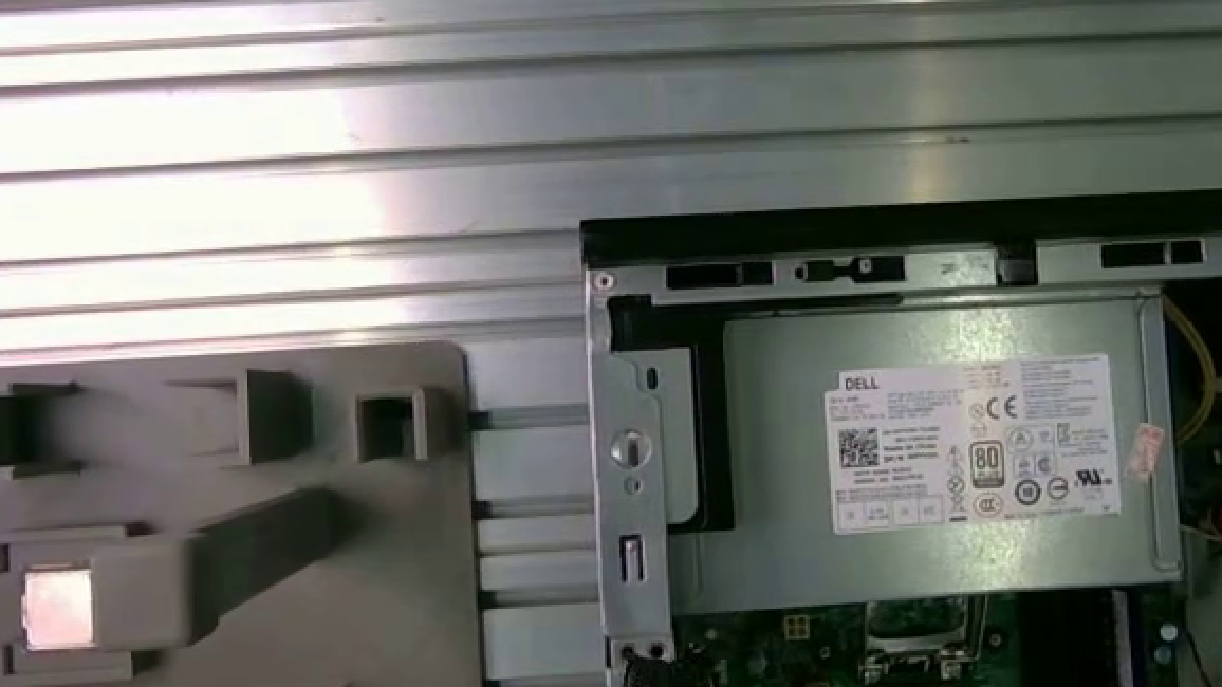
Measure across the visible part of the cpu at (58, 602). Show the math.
Real span ≈ 3.4 cm
Edges: (58, 569), (58, 650)
Span in the image = 650 - 569 = 81 px
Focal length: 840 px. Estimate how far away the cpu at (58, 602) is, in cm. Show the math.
Depth = focal length × real span / span in the image = 840 × 3.4 / 81 = 35.3 cm
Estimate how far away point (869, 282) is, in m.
0.211
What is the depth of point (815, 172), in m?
0.383
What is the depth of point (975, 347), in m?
0.220
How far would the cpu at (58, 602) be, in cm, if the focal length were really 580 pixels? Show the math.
Depth = focal length × real span / span in the image = 580 × 3.4 / 81 = 24.3 cm
